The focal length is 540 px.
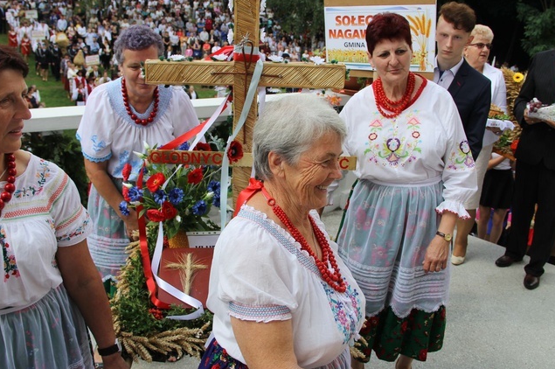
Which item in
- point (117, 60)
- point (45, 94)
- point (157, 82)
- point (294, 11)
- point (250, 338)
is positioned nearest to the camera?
point (250, 338)

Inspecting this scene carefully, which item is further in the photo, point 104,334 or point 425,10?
point 425,10

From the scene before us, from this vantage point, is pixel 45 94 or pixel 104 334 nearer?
pixel 104 334

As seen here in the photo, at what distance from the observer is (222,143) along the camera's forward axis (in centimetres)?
319

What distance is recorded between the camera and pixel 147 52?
9.69 ft

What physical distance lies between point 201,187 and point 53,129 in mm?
1973

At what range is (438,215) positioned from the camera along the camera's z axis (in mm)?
2795

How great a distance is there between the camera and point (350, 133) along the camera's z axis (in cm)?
281

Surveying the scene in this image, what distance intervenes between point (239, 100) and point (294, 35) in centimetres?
2360

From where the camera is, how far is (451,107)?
8.82 feet

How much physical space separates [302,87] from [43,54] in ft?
61.6

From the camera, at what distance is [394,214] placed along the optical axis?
2775mm

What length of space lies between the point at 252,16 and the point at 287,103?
88 cm

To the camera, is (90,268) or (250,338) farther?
(90,268)

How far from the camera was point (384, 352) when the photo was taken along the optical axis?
2.95 meters

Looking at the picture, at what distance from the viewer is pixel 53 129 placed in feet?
14.4

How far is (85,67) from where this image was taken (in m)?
17.9

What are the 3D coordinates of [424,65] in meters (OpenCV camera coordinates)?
(1.05, -0.85, 3.89)

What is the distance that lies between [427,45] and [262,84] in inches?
76.9

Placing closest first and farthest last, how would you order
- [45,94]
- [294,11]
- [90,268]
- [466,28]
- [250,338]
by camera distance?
[250,338] < [90,268] < [466,28] < [45,94] < [294,11]

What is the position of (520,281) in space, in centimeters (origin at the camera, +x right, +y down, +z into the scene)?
(207, 82, 462)

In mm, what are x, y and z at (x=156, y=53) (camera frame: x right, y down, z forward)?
(-669, -725, 3031)

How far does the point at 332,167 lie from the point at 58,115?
331 centimetres
